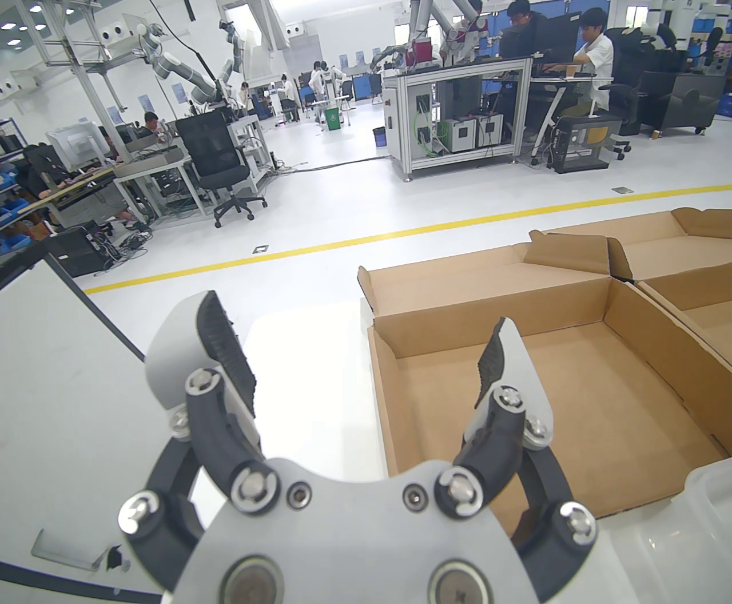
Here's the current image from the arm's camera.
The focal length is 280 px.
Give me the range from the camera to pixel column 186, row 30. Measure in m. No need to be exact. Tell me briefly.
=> Close to 3.1 m.
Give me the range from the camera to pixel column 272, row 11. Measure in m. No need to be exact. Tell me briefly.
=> Close to 3.9 m.
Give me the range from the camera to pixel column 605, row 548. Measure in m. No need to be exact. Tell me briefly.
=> Close to 0.2 m.
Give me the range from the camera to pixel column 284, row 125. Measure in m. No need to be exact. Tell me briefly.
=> Close to 5.9 m.
